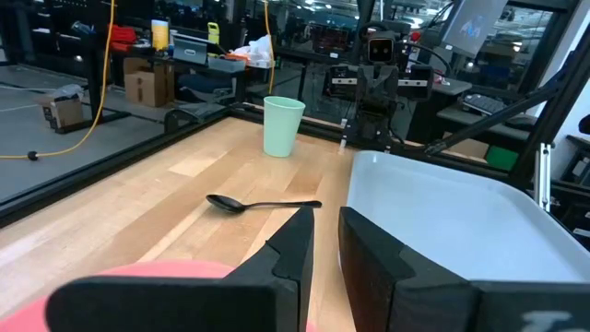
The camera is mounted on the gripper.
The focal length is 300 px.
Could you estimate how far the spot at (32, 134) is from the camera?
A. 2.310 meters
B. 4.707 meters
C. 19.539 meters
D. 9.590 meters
A
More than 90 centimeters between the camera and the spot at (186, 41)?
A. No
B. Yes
B
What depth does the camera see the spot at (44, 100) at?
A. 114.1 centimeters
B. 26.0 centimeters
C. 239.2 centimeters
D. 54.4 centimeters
C
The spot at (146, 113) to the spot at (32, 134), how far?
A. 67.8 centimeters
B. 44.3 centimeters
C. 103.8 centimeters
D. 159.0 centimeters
C
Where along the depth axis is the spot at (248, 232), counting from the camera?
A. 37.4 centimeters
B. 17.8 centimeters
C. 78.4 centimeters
A
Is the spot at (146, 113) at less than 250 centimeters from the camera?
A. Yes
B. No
B
